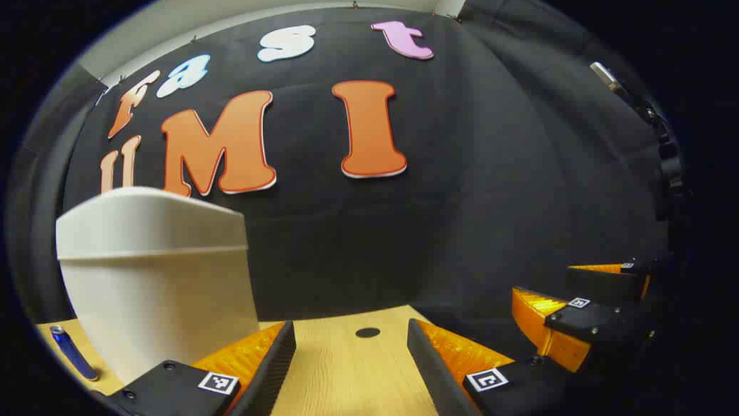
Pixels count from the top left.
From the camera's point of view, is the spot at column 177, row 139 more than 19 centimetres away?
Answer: yep
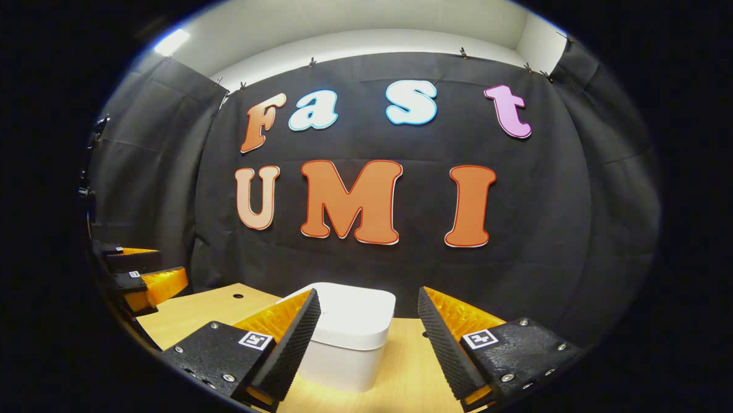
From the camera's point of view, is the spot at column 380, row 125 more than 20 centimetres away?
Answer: yep
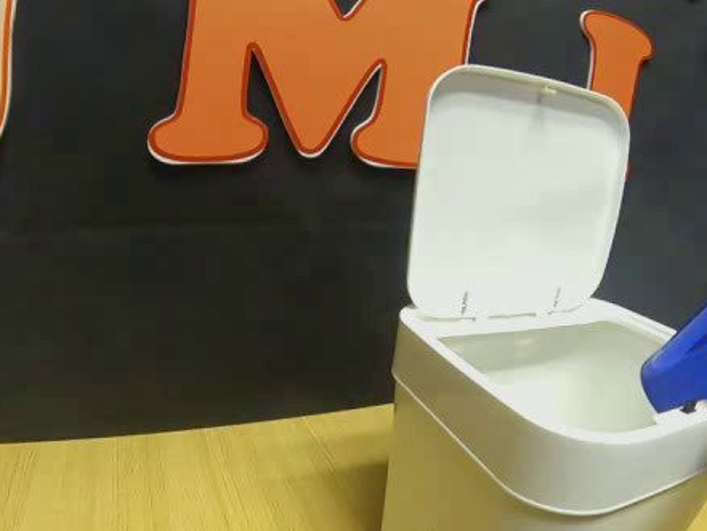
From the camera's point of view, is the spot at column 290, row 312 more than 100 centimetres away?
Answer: nope
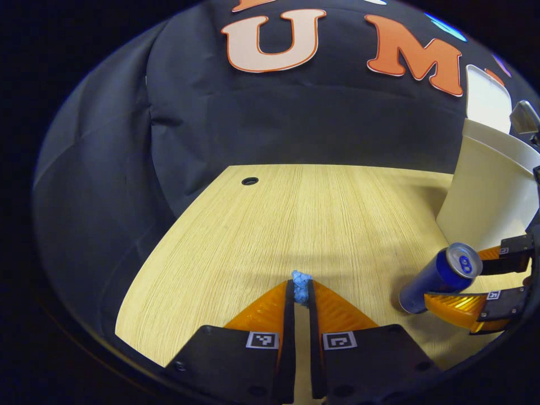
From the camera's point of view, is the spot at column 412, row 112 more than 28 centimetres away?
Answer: yep
